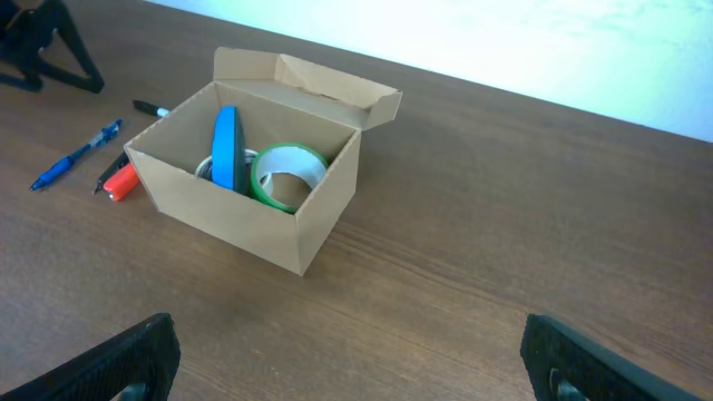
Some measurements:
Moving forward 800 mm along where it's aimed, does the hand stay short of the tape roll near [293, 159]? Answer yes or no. no
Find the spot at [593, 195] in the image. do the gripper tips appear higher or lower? The gripper tips are lower in the image.
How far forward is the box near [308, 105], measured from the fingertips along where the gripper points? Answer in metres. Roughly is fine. 0.37 m along the approach axis.
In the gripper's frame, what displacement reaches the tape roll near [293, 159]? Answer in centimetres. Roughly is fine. Shift 7 cm to the left, 6 cm down and 33 cm forward.
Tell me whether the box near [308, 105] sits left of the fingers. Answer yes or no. yes
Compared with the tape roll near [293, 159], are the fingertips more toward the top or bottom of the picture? The fingertips are nearer the bottom of the picture than the tape roll near [293, 159].
